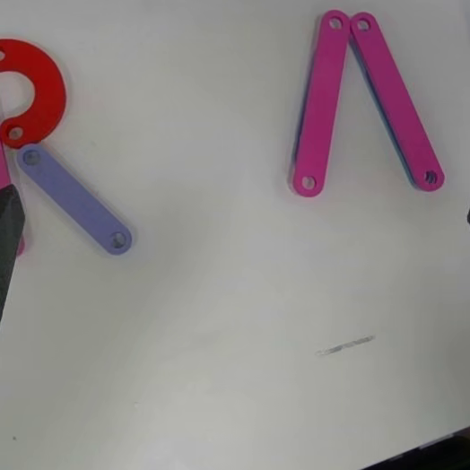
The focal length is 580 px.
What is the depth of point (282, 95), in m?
0.39
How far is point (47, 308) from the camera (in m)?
0.34
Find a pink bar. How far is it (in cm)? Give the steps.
Pixel: (395, 100)
Endpoints: (356, 15), (433, 190)
Size in the image = √((433 - 356)² + (190 - 15)²) = 191 px
Actual size ≈ 13.2 cm
Depth = focal length × actual size / size in the image = 580 × 13.2 / 191 = 40.1 cm
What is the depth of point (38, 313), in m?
0.34
